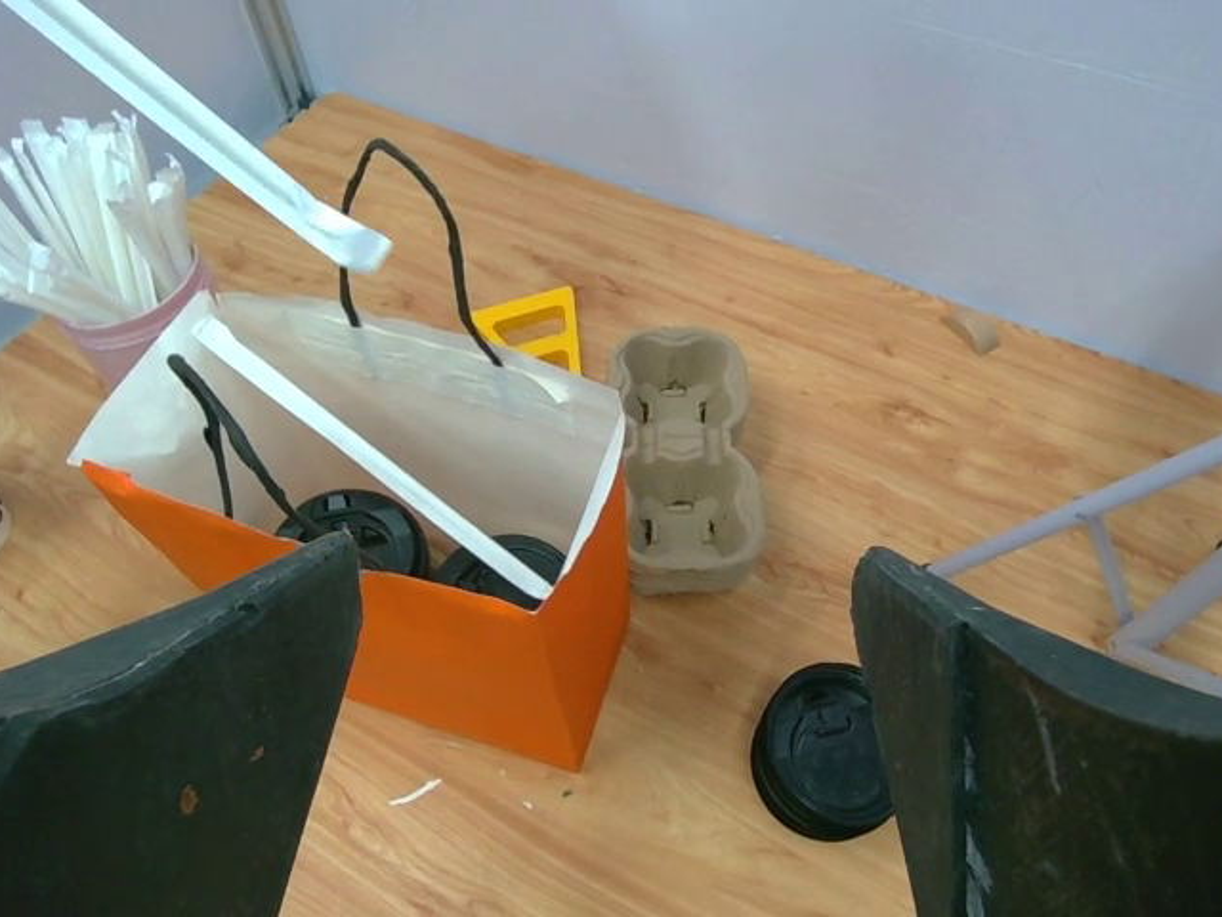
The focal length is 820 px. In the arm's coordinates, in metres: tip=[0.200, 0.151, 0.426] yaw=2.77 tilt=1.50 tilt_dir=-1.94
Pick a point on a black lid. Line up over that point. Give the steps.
Black lid: pixel (816, 755)
Spot straight below the gripper: (625, 893)
Offset right in the image ≈ 0.110 m
Offset up in the image ≈ 0.062 m
Image right, in the arm's axes = (cos(yaw), sin(yaw)) = (cos(2.77), sin(2.77)) = (-0.932, 0.363)
Image up, in the arm's axes = (-sin(yaw), cos(yaw)) = (-0.363, -0.932)
Move = offset right · image right + offset up · image up = 0.110 · (-0.932, 0.363) + 0.062 · (-0.363, -0.932) = (-0.125, -0.018) m
Goal = tip + move = (0.200, 0.151) + (-0.125, -0.018) = (0.075, 0.133) m
Length of the move = √((-0.125)² + (-0.018)²) = 0.126 m
Lined up before the move (within 0.02 m)? 0.126 ≥ 0.02, so no
